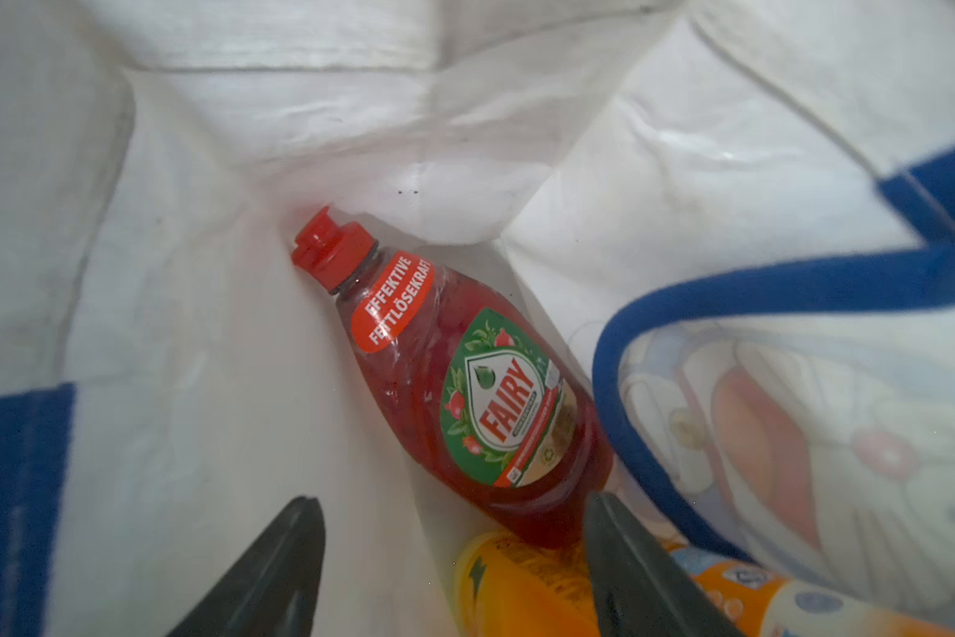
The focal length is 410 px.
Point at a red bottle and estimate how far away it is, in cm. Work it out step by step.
Position in the image: (486, 408)
Opposite edges: (390, 426), (519, 313)
Span in pixels = √((519 - 390)² + (426 - 313)²) = 171 px
Actual span ≈ 8.4 cm
Depth = focal length · actual span / span in pixels = 410 · 8.4 / 171 = 20.1 cm
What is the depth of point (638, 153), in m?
0.118
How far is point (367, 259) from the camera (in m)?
0.178
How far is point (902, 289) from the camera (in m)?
0.094
